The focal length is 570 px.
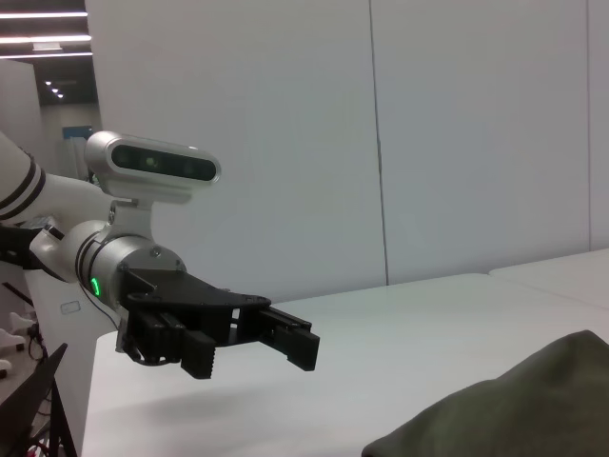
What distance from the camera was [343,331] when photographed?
27.68 inches

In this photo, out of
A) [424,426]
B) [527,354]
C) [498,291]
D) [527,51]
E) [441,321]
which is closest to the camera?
[424,426]

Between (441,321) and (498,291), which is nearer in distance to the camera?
(441,321)

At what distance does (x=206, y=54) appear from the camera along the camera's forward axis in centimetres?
80.9

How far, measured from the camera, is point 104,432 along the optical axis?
49.7cm

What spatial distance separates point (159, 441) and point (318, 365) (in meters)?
0.189

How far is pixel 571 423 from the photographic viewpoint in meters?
0.399

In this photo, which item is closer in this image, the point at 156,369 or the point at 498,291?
the point at 156,369

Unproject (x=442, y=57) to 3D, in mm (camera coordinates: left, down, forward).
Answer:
(-208, -272, 911)

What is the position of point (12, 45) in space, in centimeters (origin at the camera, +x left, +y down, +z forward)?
(142.6, -89.2, 279.0)

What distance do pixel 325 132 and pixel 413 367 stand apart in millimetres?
423

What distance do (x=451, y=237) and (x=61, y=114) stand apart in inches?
98.84

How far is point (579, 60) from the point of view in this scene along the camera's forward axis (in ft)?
3.204

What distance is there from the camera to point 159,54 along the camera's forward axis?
31.17 inches

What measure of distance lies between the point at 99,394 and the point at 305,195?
1.380 feet

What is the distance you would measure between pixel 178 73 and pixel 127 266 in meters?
0.465

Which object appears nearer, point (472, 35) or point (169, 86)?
point (169, 86)

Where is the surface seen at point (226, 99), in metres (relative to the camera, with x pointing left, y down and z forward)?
(0.119, -0.188, 0.825)

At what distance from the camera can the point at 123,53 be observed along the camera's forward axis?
2.555 feet

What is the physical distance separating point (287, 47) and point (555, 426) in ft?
2.061

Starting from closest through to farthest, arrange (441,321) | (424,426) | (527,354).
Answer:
(424,426)
(527,354)
(441,321)

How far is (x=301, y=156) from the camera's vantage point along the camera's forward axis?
86.7 cm

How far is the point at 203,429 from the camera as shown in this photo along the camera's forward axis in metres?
0.487
